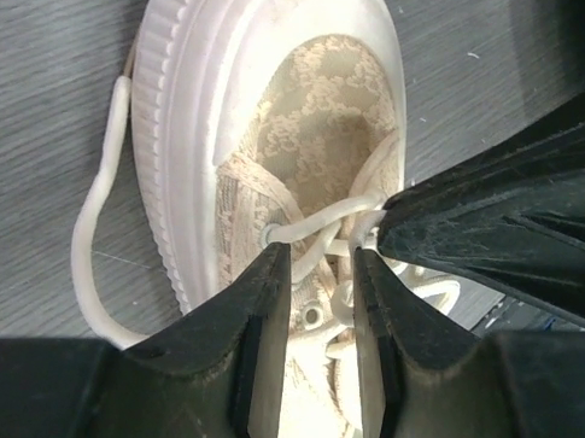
Determine the axial distance between the fingertips and the shoe. No need to be exact.
Answer:
roughly 3 cm
